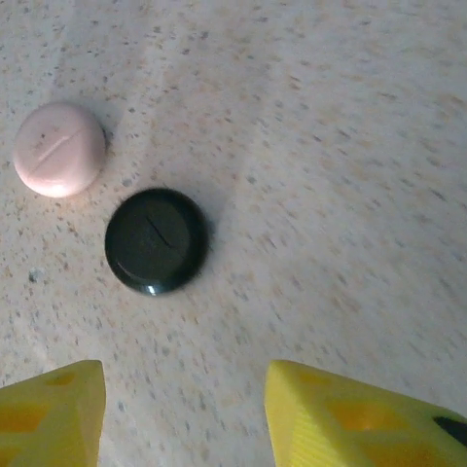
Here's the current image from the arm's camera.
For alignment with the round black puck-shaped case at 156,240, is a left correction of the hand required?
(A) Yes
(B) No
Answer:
(A)
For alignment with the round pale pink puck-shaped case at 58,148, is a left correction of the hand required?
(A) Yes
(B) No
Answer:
(A)
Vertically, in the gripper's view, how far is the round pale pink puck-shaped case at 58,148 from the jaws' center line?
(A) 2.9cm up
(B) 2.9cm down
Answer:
(A)
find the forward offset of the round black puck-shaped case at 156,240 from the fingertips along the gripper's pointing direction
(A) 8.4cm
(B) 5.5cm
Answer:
(A)
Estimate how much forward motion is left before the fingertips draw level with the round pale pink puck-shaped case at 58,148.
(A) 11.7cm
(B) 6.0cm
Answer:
(A)
